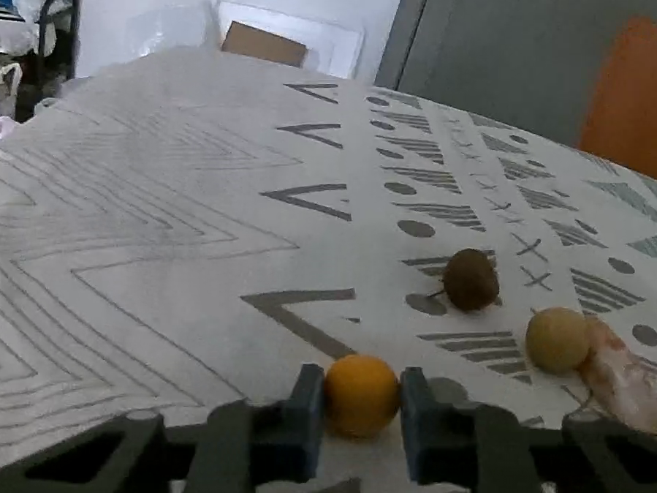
If the true camera distance of the brown fruit at 470,276 were mistakenly recorded as the distance of the small yellow-orange round fruit at 360,385, would the recorded value for the small yellow-orange round fruit at 360,385 be too low or too high? Too high
If the small yellow-orange round fruit at 360,385 were pushed toward the right edge of the photo, would it get horizontally farther from the brown fruit at 470,276? No
Suppose the image is a map with north at the bottom. Is the brown fruit at 470,276 north of the small yellow-orange round fruit at 360,385? No
If I drag the brown fruit at 470,276 straight toward the small yellow-orange round fruit at 360,385, which way does it move in the image, right or left? Left
